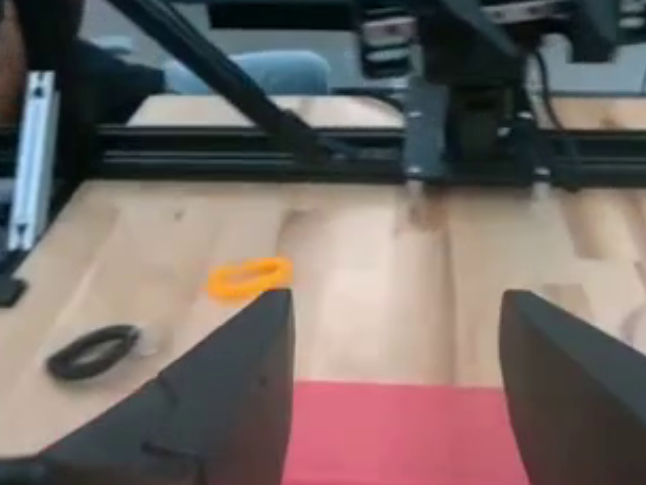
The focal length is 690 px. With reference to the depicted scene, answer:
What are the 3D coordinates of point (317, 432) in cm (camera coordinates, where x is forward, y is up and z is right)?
(34.7, -9.4, -0.2)

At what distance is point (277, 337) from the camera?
0.09 metres

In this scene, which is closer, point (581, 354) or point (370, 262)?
point (581, 354)

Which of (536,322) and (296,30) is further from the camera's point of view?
(296,30)

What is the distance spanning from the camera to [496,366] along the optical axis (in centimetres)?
42.7

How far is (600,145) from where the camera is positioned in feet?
2.01

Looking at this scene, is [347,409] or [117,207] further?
[117,207]

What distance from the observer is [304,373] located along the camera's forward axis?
0.43m

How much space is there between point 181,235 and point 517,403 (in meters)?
0.48

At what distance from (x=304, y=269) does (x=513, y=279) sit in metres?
0.15

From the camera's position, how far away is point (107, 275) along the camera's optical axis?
1.712 feet

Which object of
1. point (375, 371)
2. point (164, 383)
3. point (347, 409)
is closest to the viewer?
point (164, 383)

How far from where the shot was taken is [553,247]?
0.52 m

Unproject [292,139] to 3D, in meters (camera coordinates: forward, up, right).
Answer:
(0.596, 0.090, -0.027)

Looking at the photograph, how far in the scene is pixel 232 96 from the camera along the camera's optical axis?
0.58m

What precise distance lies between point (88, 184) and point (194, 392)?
59.8 centimetres

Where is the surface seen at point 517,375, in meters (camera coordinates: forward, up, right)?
(0.098, -0.019, 0.028)

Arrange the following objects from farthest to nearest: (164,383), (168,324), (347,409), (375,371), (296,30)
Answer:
(296,30) > (168,324) > (375,371) > (347,409) > (164,383)

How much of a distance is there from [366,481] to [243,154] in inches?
13.58

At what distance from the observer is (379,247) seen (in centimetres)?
53.1

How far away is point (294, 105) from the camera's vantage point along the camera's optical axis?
29.07 inches

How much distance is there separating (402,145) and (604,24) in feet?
0.96

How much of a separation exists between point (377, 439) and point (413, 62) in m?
0.20
